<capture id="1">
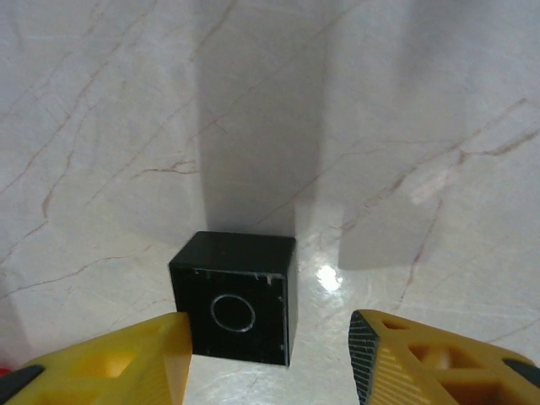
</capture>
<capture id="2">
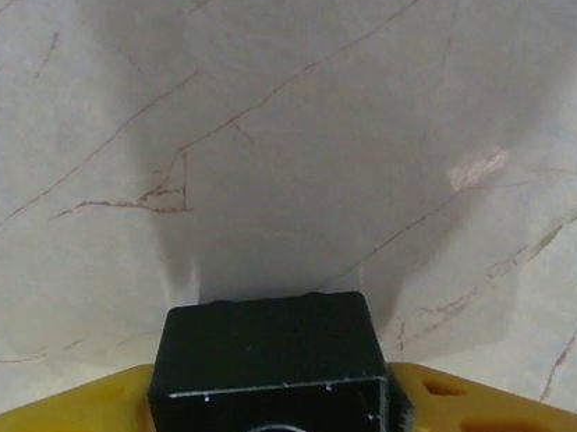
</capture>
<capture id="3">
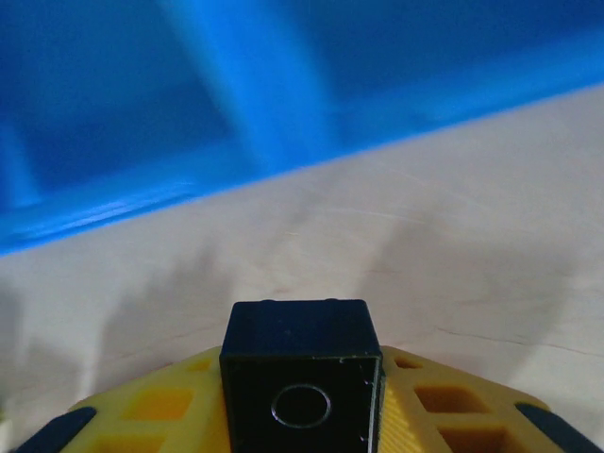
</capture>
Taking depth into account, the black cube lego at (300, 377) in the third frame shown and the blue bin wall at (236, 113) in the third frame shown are 134 millimetres apart.
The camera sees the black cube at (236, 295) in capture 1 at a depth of 84 millimetres.
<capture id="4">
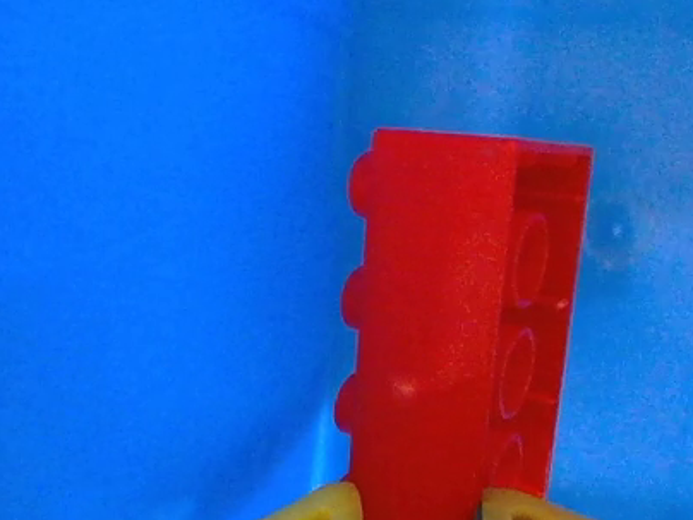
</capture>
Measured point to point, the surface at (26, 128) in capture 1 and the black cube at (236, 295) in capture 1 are 83 millimetres apart.
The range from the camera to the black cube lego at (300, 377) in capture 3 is 72 millimetres.
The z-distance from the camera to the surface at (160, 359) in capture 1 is 68 millimetres.
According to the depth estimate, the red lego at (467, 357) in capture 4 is 76 millimetres from the camera.
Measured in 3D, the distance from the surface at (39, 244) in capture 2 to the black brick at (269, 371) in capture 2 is 43 millimetres.
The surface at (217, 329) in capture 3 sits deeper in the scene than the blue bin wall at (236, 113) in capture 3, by 26 millimetres.
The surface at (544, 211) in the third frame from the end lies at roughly 90 millimetres from the camera.
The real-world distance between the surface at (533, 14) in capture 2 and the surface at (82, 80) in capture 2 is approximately 65 millimetres.
